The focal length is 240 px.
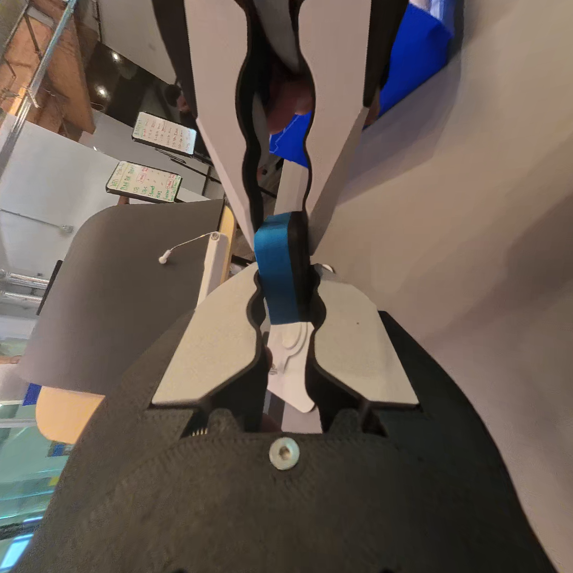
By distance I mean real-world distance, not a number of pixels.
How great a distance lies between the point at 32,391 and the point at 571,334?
1749 mm

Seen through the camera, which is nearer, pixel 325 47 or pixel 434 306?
pixel 325 47

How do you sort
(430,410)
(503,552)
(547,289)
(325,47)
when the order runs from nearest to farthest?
(503,552), (430,410), (325,47), (547,289)

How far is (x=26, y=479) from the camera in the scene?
3909 mm

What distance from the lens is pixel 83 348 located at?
32.8 cm

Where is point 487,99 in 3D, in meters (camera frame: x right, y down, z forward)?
(0.203, -0.188, 0.242)

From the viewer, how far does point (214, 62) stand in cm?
9.4

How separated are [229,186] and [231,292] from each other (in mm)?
51

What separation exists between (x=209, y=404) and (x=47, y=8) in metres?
6.425

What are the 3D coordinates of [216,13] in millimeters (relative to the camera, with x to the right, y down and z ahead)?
(-26, -101, 89)

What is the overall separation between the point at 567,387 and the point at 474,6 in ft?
1.354

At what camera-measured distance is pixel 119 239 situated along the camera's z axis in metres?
0.384

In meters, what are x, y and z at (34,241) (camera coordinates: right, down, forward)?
(-3.498, -0.624, 3.340)

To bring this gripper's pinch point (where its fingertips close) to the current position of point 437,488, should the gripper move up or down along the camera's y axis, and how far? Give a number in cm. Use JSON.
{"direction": "down", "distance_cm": 4.8}

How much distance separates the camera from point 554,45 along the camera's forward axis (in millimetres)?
205

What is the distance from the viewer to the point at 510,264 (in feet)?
0.639

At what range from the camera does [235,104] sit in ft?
0.322

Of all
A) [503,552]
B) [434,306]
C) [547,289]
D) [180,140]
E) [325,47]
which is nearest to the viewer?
[503,552]

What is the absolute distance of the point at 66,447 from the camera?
426.2 centimetres

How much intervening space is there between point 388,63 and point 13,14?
4308 millimetres

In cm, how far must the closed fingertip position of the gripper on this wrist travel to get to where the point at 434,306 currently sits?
17.5

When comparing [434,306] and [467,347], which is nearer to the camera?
[467,347]

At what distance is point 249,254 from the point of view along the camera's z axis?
283.1 cm

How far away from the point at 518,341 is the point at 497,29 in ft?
1.051

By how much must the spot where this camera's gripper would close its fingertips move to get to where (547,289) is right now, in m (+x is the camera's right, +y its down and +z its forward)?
(0.188, 0.012, 0.031)

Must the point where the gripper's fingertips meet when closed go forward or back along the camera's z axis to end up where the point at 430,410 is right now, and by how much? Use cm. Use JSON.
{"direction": "back", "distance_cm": 8.2}

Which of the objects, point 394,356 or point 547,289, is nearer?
point 394,356
